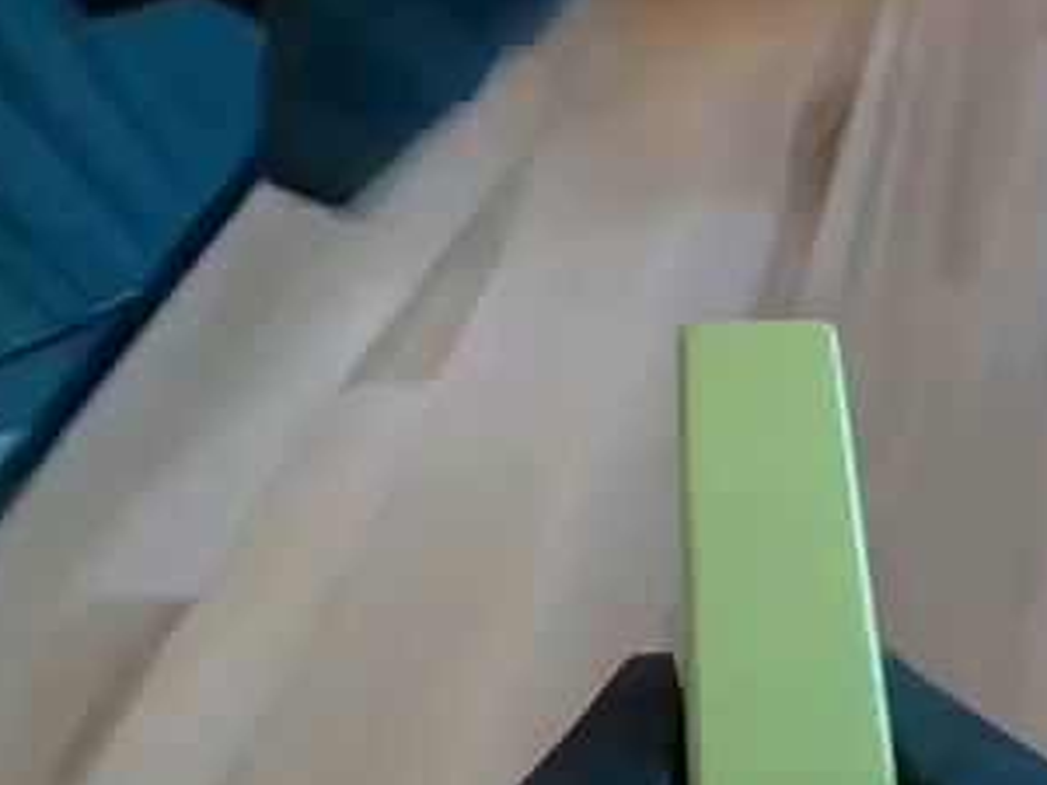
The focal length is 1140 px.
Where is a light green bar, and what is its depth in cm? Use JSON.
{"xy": [776, 664], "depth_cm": 8.3}
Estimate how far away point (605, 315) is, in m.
0.284
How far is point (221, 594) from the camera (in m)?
0.263
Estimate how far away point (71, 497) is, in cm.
31.5
